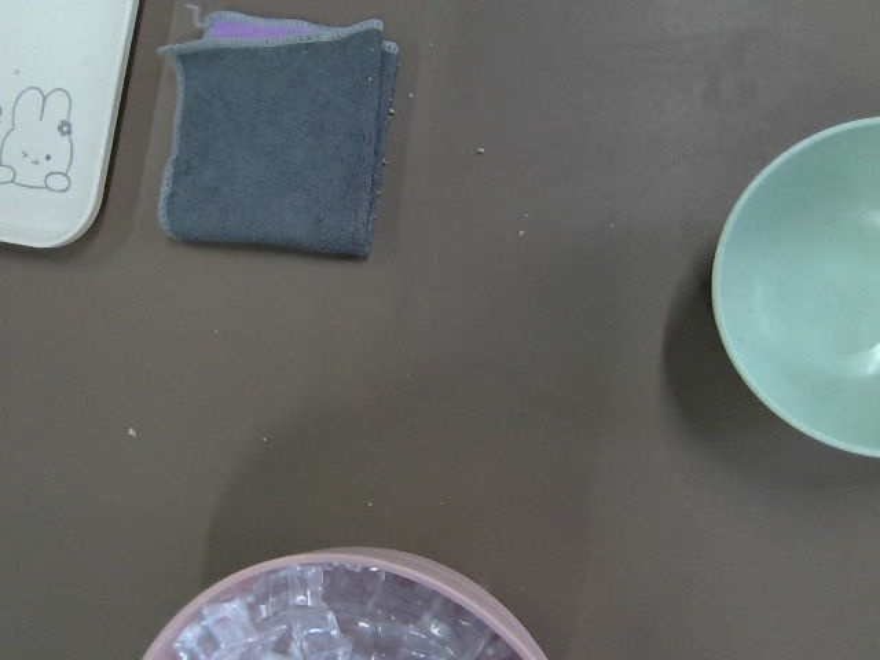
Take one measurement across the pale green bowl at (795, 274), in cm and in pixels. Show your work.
Actual span ≈ 11.3 cm
Edge pixels: (796, 146), (796, 426)
Span in the image = 426 − 146 = 280 px
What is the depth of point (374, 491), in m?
0.343
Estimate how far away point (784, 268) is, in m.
0.300
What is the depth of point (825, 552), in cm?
30.0
